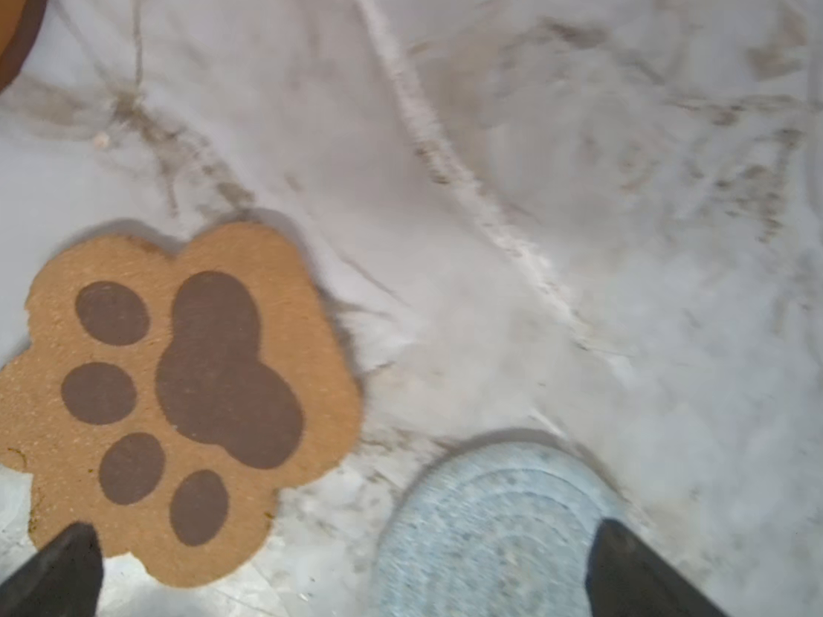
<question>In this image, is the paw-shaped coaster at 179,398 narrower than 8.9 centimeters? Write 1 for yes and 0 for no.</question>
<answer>0</answer>
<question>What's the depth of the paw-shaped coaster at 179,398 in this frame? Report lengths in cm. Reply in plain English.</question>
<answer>From where the picture was taken, the paw-shaped coaster at 179,398 is about 17 centimeters away.</answer>
